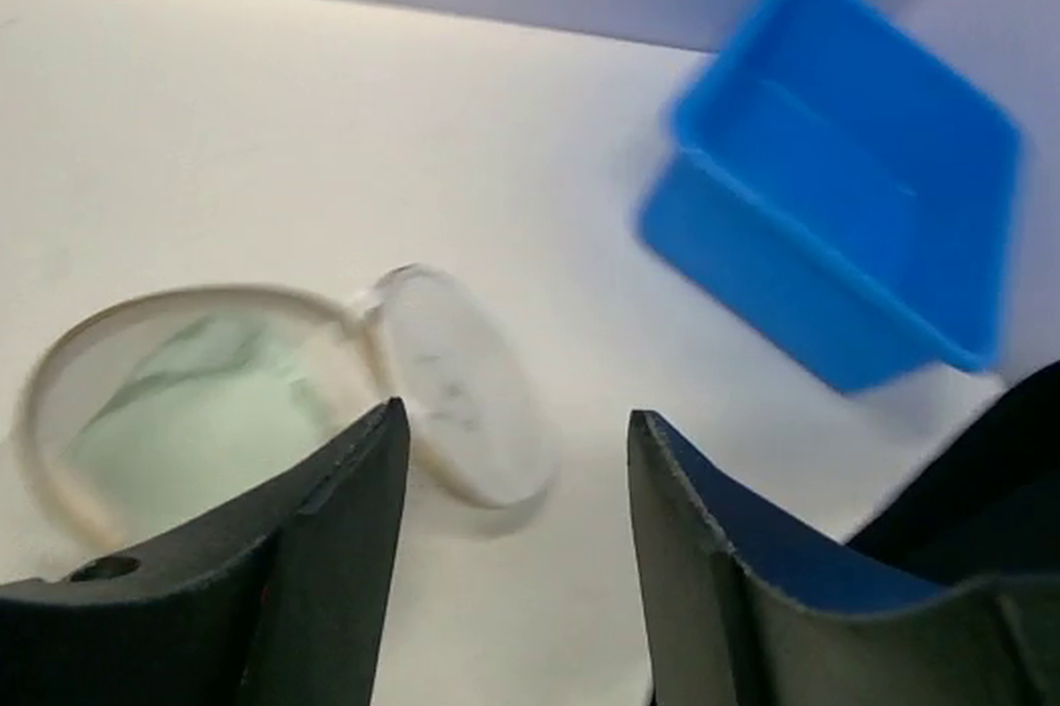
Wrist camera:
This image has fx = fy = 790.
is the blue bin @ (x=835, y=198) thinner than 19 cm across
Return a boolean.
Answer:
False
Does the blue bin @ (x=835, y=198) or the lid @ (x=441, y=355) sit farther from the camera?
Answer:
The blue bin
